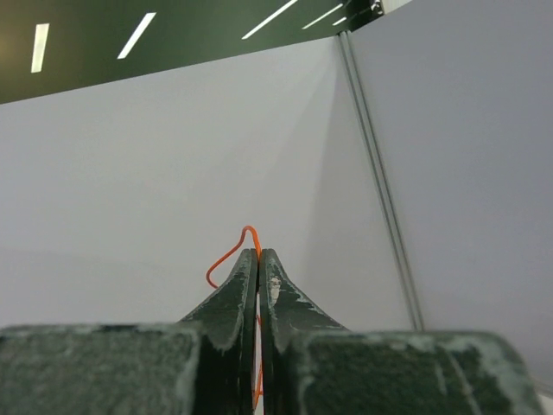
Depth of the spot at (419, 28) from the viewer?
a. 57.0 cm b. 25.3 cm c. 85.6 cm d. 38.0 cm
c

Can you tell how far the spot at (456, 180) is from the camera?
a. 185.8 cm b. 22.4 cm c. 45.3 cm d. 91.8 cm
d

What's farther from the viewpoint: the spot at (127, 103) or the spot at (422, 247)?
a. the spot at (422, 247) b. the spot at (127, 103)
a

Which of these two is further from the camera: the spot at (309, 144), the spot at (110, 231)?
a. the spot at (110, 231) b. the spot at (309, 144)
b

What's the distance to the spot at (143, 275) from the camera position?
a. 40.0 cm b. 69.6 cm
b

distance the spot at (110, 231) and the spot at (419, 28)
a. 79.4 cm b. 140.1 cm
a

